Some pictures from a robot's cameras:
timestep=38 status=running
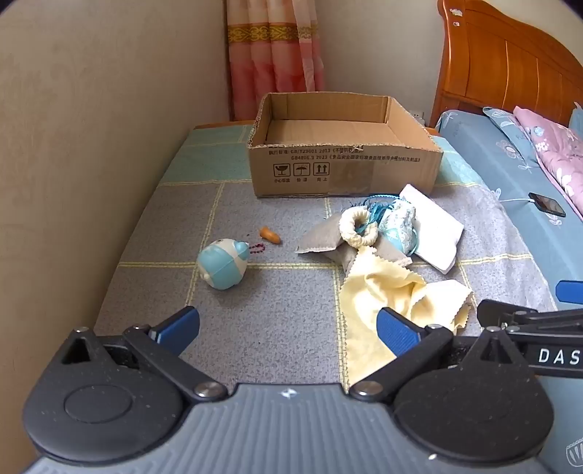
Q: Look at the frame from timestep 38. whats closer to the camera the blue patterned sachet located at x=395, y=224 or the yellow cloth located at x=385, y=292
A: the yellow cloth
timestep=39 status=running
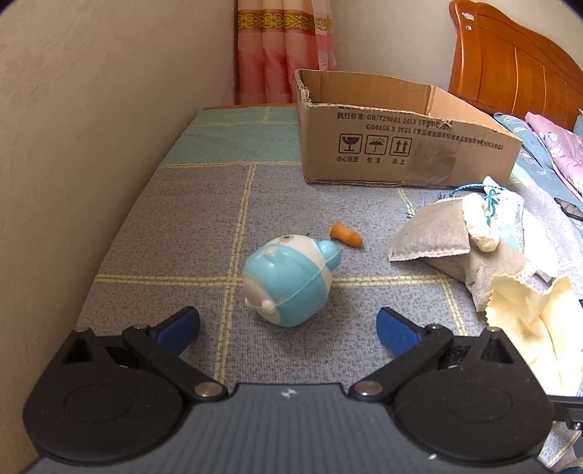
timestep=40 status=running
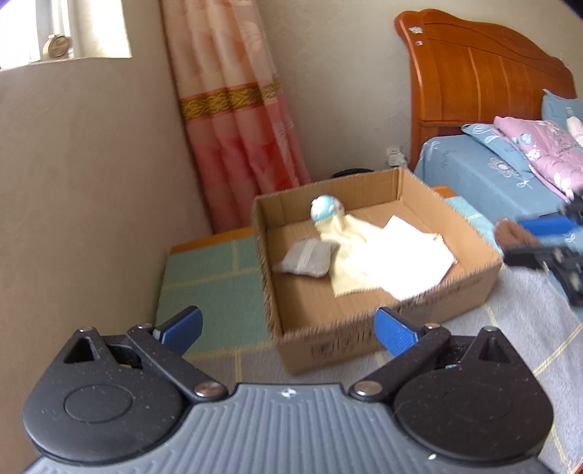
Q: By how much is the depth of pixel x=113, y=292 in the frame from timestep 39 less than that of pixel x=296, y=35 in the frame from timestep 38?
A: 0.522 meters
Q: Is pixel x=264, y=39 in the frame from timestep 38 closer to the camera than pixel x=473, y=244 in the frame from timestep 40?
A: no
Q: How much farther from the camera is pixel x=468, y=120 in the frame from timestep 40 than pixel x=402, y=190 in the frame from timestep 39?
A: 0.712 meters
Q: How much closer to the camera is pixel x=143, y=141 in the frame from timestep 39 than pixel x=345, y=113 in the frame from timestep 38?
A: 0.229 meters
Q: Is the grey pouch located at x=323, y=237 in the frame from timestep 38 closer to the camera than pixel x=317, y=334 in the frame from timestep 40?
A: no
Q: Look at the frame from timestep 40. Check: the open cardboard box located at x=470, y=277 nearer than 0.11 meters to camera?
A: no
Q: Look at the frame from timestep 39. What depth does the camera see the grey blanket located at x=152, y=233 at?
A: 0.198 meters
